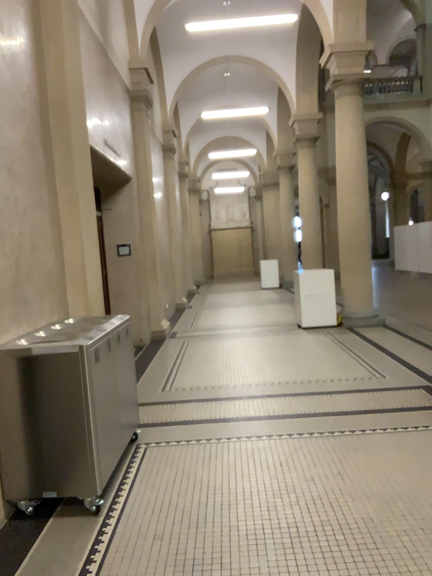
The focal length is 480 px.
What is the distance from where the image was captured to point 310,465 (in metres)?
3.19

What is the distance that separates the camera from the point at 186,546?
8.04 ft

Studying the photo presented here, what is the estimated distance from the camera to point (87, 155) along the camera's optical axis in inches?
178

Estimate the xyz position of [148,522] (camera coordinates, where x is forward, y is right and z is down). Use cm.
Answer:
(268, -38, 131)

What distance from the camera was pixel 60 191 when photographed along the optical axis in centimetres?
409

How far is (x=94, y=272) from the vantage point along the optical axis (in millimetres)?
4410

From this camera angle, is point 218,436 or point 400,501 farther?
point 218,436

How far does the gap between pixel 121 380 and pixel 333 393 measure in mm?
2066

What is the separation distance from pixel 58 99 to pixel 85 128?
0.41 m

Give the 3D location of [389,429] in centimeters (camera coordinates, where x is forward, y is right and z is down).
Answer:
(369, 132, 109)

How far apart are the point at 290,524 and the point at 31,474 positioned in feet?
4.94

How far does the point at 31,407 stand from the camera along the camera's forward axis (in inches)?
109

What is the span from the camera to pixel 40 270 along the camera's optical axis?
3.58 m

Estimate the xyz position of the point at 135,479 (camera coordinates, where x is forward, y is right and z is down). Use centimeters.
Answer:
(316, -54, 126)

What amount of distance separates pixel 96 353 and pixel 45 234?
1238 millimetres

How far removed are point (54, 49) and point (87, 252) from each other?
1.72 m

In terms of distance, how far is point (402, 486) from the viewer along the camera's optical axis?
2.85m

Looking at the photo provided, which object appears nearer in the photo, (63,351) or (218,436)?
(63,351)

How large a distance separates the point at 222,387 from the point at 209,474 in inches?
69.3

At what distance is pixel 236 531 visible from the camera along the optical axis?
2.55 metres
